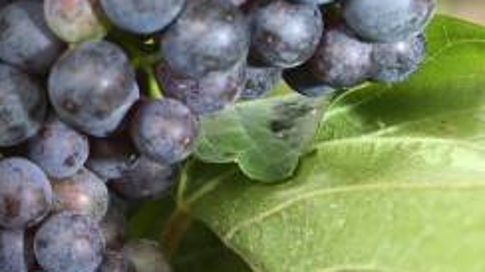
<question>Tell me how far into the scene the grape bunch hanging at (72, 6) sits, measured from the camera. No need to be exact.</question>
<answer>approximately 347 mm</answer>
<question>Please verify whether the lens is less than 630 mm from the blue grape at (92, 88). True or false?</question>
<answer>true</answer>
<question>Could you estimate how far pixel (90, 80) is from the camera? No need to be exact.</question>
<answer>approximately 345 mm</answer>
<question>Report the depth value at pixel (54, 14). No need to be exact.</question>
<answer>approximately 348 mm</answer>
